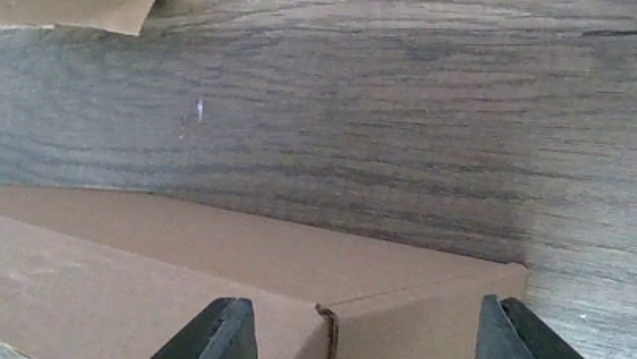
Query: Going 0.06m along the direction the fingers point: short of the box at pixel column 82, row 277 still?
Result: no
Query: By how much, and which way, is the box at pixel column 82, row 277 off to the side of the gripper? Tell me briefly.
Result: 0.07m left, more or less.
